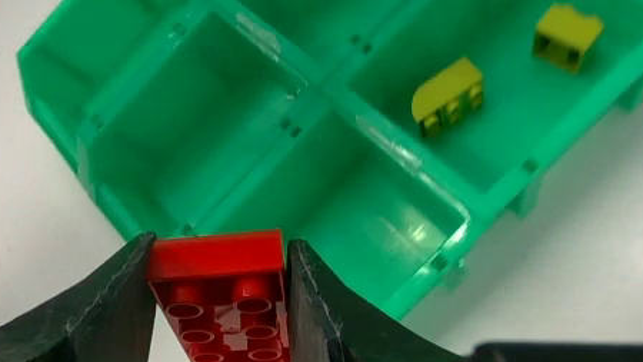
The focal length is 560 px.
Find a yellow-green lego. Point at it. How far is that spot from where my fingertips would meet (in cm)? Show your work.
Where the fingertips would meet: at (221, 250), depth ≈ 14.9 cm
Yellow-green lego: at (567, 33), depth ≈ 32.7 cm
Ahead = object depth - fingertip depth = 32.7 - 14.9 = 17.8 cm
Right of the fingertips ≈ 19.8 cm
Down from the fingertips ≈ -10.5 cm
Distance = sqrt(ahead^2 + right^2 + down^2) = sqrt(17.8^2 + 19.8^2 + (-10.5)^2) = 28.6 cm
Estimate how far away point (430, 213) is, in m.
0.358
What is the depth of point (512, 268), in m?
0.334
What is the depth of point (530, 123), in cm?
34.9
